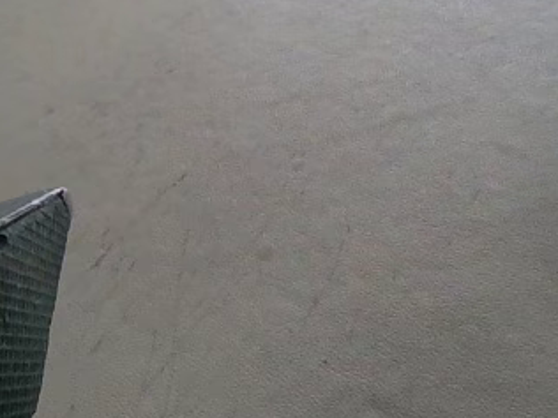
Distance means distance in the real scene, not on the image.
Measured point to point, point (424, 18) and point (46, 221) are 0.136 m apart.
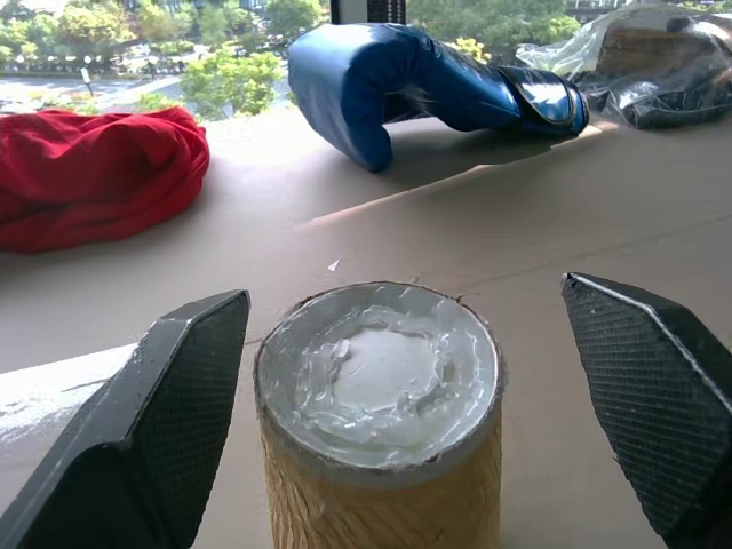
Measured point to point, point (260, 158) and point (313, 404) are 0.405 m apart.
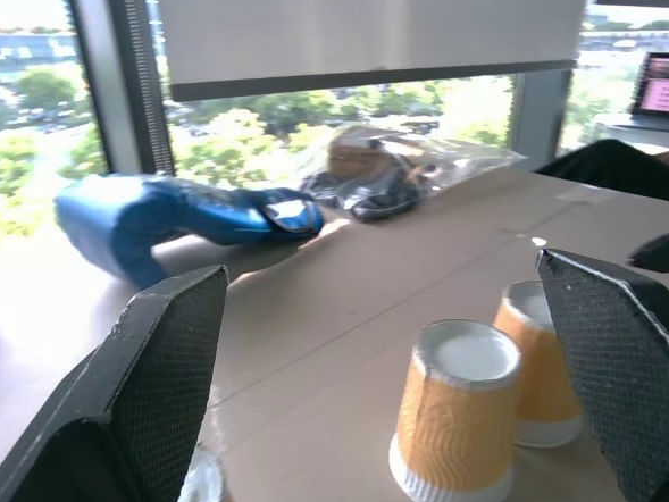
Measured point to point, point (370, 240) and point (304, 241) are 0.083 m apart.
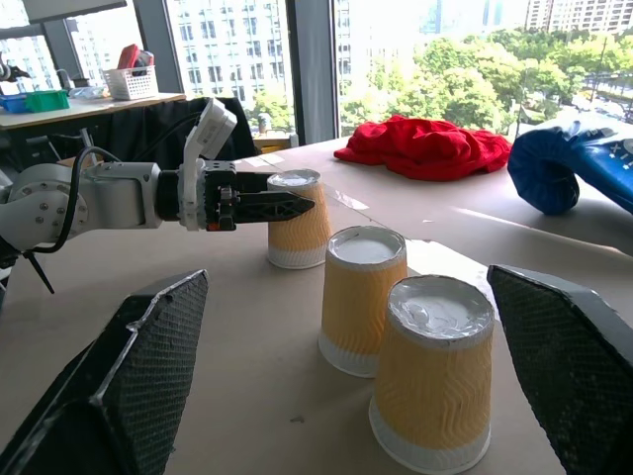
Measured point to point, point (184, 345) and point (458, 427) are 0.166 m apart.
